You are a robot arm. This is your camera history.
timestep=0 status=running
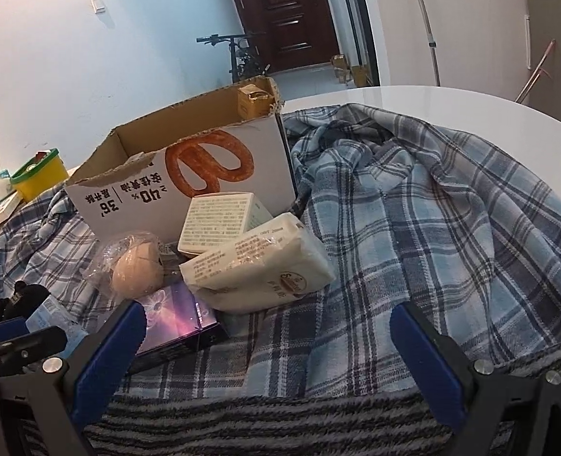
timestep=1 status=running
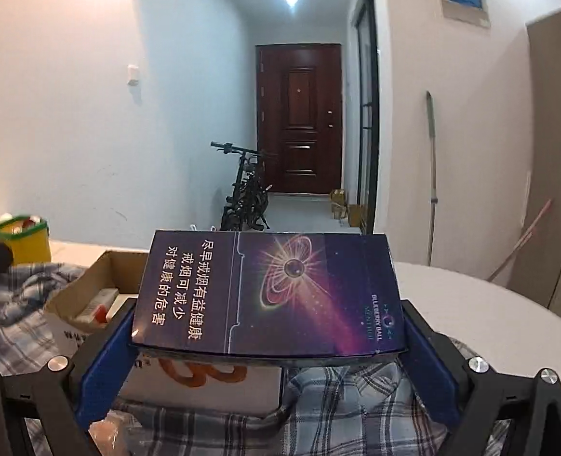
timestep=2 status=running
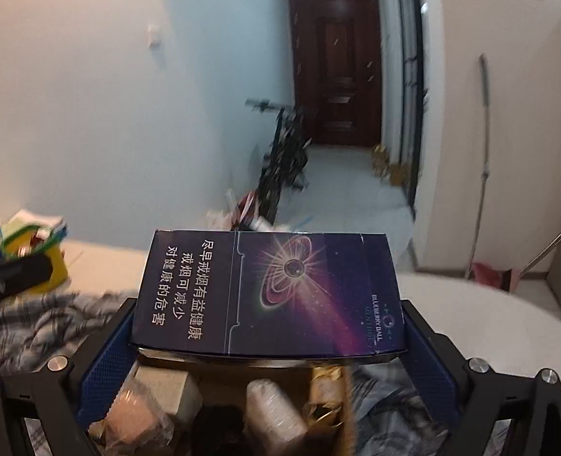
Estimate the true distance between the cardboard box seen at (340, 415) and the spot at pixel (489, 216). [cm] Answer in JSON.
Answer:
{"answer_cm": 149.6}
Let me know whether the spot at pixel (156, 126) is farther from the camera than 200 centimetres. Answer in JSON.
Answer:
{"answer": false}
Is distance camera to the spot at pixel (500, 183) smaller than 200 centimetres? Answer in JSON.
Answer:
{"answer": true}
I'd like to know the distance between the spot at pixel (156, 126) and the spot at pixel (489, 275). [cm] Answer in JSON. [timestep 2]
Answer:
{"answer_cm": 182.8}
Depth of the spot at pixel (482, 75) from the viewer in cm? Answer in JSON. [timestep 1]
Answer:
{"answer_cm": 117.1}
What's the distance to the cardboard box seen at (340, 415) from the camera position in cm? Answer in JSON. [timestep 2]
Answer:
{"answer_cm": 16.8}
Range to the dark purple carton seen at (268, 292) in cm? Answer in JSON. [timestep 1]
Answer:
{"answer_cm": 10.1}
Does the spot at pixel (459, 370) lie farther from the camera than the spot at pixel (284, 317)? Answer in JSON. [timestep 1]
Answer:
{"answer": false}
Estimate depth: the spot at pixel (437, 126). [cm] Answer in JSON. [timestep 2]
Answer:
{"answer_cm": 123.2}
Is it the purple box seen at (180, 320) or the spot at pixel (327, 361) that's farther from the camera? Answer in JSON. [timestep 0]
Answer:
{"answer": "purple box seen at (180, 320)"}
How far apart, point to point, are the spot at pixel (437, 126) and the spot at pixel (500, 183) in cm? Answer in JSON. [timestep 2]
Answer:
{"answer_cm": 43.1}
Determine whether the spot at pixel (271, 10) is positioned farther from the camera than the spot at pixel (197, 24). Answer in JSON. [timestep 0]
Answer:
{"answer": true}
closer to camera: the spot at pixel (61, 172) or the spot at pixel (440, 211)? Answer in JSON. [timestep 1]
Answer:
{"answer": "spot at pixel (61, 172)"}
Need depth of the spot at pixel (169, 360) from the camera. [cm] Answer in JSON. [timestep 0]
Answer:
{"answer_cm": 17.7}
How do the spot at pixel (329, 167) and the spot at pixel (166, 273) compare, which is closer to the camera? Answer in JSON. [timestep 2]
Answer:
{"answer": "spot at pixel (166, 273)"}
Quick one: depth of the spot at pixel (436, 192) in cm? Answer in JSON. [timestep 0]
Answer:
{"answer_cm": 23.7}
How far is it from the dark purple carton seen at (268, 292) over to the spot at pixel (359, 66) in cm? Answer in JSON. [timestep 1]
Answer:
{"answer_cm": 326.5}
